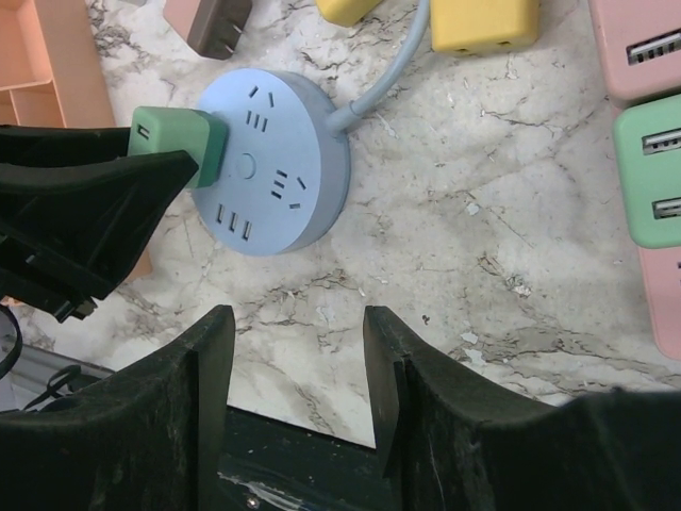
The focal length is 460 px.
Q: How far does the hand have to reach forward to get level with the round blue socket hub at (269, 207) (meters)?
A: 0.112 m along the approach axis.
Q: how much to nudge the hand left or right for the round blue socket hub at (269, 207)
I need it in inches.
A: Around 0.9 in to the left.
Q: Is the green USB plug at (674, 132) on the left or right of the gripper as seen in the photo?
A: It's right for the green USB plug at (674, 132).
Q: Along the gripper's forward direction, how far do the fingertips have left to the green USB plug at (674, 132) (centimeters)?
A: 2.0 cm or so.
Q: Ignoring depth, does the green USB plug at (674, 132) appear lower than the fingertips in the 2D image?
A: No.
